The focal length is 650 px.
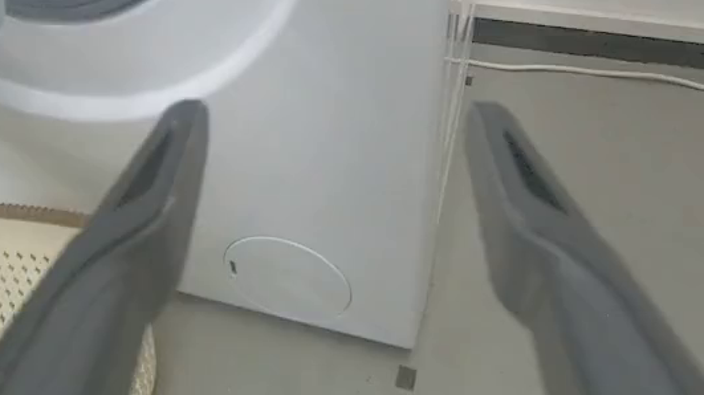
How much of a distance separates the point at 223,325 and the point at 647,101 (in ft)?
2.021

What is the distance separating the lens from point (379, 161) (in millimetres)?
438

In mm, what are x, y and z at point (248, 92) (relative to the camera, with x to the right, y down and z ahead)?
(-69, -69, 422)

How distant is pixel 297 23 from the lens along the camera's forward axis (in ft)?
1.223

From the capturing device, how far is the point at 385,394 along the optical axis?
607 mm

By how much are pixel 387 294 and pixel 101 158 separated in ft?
0.838

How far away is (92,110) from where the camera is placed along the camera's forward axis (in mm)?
487

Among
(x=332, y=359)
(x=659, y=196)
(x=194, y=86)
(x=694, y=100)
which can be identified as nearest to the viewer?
(x=194, y=86)

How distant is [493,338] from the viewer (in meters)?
0.642

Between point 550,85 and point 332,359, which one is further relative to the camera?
point 550,85

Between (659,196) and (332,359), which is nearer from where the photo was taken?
(332,359)

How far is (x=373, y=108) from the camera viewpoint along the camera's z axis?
0.406m

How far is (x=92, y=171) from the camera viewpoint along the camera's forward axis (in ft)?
1.736

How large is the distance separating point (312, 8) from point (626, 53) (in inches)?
26.95

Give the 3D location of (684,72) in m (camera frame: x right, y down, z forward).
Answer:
(0.458, -0.172, 0.896)

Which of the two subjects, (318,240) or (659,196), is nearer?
(318,240)

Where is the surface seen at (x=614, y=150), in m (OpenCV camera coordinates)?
(0.319, -0.059, 0.809)

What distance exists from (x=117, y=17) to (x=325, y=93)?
160 millimetres

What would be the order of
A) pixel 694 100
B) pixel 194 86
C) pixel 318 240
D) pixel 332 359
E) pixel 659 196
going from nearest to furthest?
pixel 194 86 < pixel 318 240 < pixel 332 359 < pixel 659 196 < pixel 694 100

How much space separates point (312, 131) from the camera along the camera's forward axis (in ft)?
1.427

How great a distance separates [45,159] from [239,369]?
0.840ft

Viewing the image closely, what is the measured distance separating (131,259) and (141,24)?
0.388 m

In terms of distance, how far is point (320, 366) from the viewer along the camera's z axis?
0.624 meters
